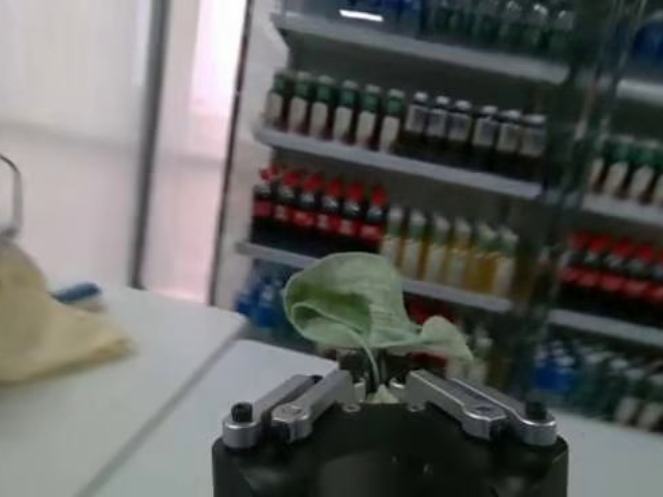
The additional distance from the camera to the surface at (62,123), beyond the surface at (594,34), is 0.94 m.
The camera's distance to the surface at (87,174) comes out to 2.17 m.
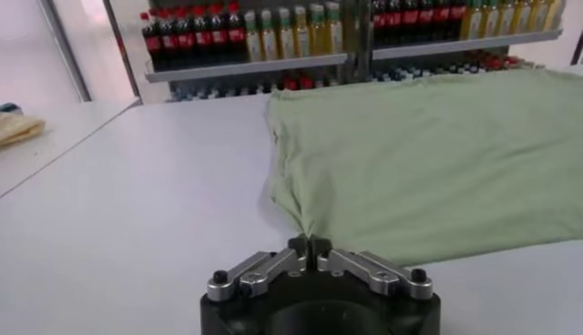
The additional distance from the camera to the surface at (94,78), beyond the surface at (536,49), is 0.54 m.
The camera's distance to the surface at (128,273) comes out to 0.29 m.
